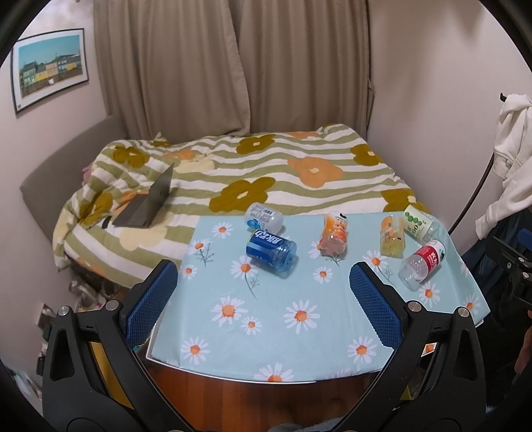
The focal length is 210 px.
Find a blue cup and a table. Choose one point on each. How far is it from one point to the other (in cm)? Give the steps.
Blue cup: at (271, 252), depth ≈ 38.0 cm
Table: at (299, 362), depth ≈ 25.4 cm
Offset across the image ≈ 17.2 cm
Depth offset = 38.0 - 25.4 = 12.6 cm
Total distance = √(offset across the image² + depth offset²) = √(17.2² + 12.6²) = 21.3 cm
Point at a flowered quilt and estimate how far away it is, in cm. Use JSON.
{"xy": [266, 172], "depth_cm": 99.7}
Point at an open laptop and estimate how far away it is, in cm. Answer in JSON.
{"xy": [150, 202], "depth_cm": 74.8}
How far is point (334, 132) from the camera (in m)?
1.386
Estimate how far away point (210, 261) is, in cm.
43.3
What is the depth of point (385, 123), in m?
1.180
